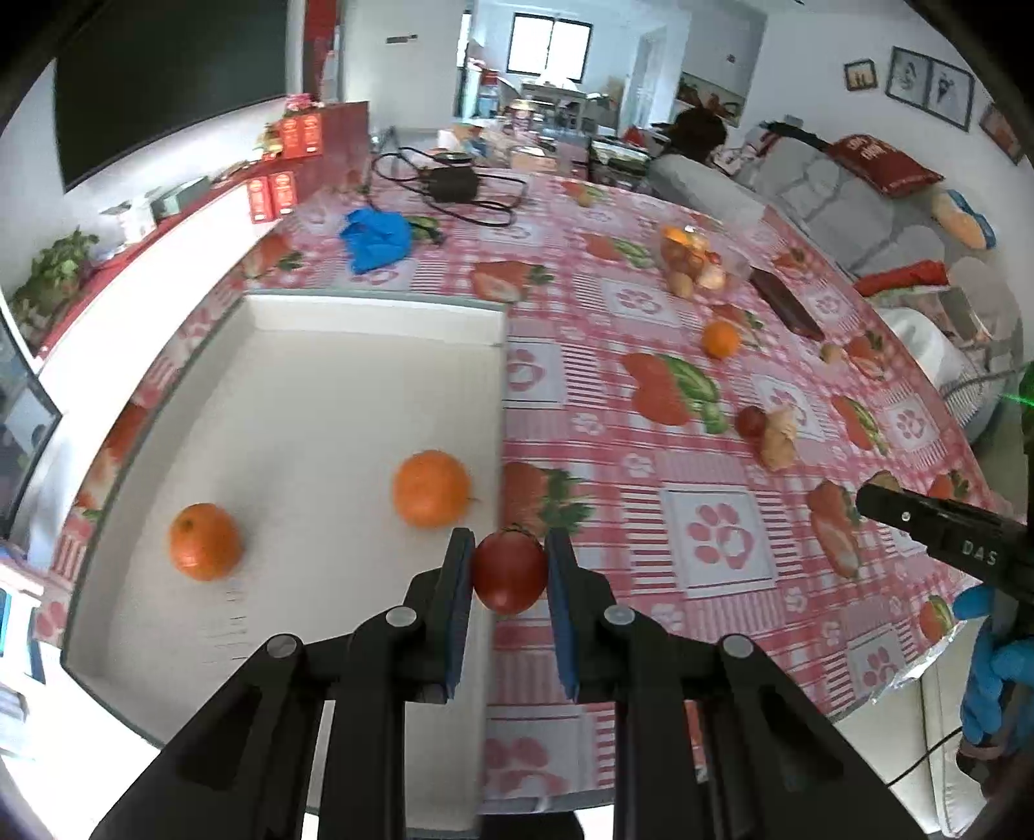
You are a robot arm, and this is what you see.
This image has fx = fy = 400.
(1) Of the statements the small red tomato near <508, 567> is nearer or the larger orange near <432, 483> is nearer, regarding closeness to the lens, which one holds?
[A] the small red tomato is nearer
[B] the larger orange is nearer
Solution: A
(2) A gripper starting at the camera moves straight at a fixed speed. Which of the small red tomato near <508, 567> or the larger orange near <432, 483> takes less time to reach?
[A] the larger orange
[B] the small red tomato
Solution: B
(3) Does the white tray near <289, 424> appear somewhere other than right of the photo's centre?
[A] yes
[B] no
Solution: A
